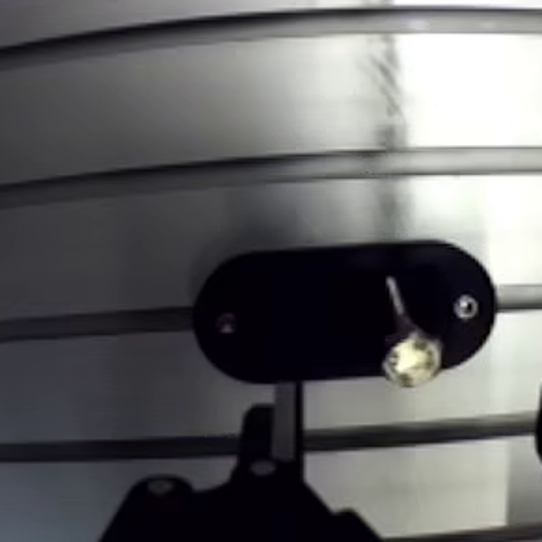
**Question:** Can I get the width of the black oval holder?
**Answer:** Close to 4.5 centimeters.

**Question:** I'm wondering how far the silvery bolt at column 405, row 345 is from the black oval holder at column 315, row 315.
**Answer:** About 5.0 centimeters apart.

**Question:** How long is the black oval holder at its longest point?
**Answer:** 10.5 centimeters or so.

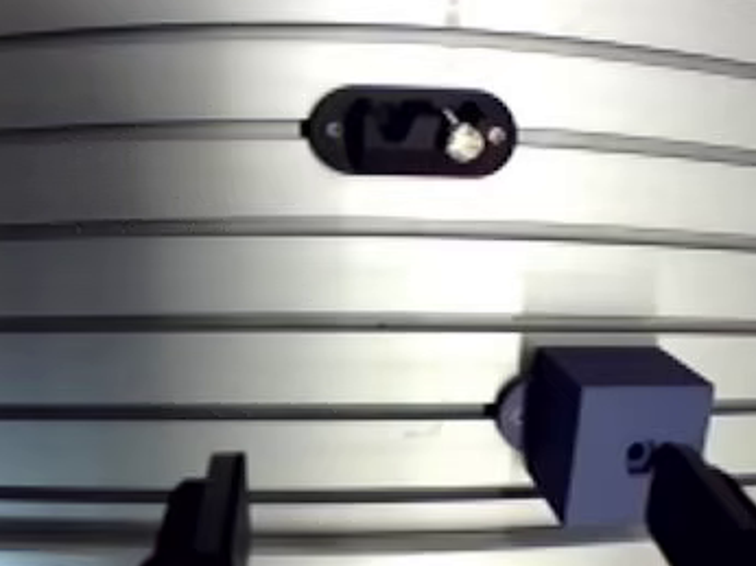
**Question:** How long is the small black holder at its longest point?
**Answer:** 10.8 centimeters or so.

